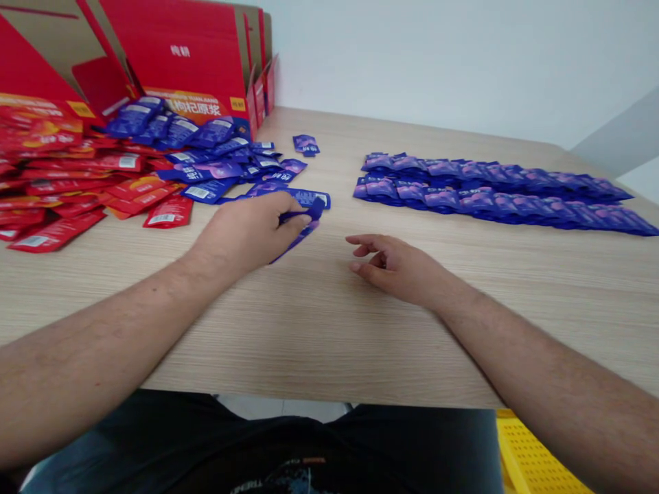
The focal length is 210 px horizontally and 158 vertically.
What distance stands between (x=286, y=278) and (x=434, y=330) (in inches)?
8.11

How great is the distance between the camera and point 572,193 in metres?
0.543

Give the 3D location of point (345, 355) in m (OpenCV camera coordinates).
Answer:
(0.016, 0.161, 0.239)

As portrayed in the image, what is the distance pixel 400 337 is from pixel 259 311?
0.175m

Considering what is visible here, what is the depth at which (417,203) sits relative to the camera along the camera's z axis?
450mm

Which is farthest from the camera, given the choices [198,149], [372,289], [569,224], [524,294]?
[569,224]

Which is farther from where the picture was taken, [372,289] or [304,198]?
[304,198]

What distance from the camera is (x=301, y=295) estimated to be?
28.0 cm

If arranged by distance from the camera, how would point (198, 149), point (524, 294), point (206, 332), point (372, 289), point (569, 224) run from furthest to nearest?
point (569, 224) > point (198, 149) > point (524, 294) > point (372, 289) > point (206, 332)

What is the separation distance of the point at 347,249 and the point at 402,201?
0.652 ft

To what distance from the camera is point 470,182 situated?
51.8 centimetres

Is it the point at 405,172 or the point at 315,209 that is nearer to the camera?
the point at 315,209

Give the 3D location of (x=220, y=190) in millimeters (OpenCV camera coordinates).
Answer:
(-202, -140, 378)

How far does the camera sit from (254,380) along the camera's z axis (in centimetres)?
20.5

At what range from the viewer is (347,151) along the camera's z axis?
1.950 ft

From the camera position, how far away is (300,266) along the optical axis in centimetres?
31.1

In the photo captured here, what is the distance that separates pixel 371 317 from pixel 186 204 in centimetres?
37.9

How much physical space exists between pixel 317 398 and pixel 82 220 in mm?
443

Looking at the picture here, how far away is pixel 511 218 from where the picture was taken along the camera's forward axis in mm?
456

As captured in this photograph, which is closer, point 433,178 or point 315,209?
point 315,209

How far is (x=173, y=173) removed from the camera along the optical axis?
13.85 inches

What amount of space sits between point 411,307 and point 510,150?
930 millimetres

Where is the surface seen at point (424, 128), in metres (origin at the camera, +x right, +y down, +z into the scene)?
(0.319, -0.533, 0.765)
